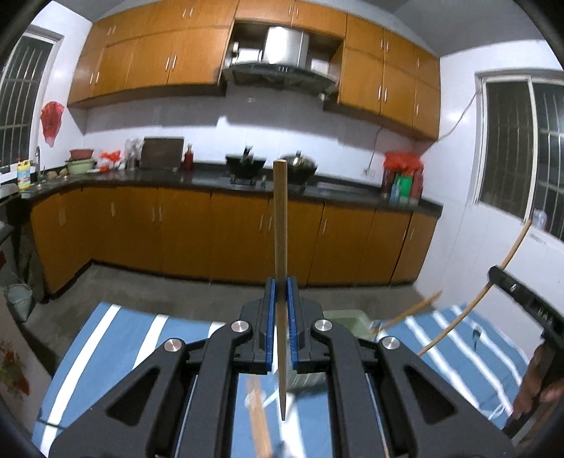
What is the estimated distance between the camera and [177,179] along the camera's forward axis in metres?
1.327

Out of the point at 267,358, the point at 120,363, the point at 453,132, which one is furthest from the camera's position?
the point at 453,132

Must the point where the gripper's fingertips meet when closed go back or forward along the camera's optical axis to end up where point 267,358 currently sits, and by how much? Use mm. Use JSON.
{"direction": "back", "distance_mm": 66}

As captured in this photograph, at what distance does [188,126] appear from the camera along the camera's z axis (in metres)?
1.628

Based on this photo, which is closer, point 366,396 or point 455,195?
point 366,396

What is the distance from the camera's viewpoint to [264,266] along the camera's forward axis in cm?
153.3

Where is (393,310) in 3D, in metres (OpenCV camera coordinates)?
(0.893, 0.650, 1.480)

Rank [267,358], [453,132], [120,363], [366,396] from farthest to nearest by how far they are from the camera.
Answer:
1. [453,132]
2. [120,363]
3. [267,358]
4. [366,396]

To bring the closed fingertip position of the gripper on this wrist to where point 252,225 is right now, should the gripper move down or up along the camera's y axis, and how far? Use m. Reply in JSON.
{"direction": "up", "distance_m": 0.058}

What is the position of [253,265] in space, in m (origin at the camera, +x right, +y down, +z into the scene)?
(-0.198, 0.257, 1.519)

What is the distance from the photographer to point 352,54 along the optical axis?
49.06 inches

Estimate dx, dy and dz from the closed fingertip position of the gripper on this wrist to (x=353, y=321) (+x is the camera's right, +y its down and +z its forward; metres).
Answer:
(0.116, 0.115, 0.185)

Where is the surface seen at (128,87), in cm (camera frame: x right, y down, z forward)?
(-119.0, -110.6, 110.6)

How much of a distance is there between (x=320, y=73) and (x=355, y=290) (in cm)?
174.1

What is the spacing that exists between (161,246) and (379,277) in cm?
177.0

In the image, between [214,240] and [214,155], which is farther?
[214,155]

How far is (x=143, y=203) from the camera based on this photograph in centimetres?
125.5

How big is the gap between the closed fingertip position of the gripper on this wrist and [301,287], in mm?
1600

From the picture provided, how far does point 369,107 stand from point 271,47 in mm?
898

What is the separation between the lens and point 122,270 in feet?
4.711

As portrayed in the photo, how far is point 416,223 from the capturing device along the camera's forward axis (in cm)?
158.2

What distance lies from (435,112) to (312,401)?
91.75 inches

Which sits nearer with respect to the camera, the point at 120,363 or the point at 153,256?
the point at 120,363

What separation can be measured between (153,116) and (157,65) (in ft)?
1.801

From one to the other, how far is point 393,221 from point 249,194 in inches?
43.62

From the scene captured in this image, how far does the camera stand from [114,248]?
1.330m

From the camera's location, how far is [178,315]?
117.2 centimetres
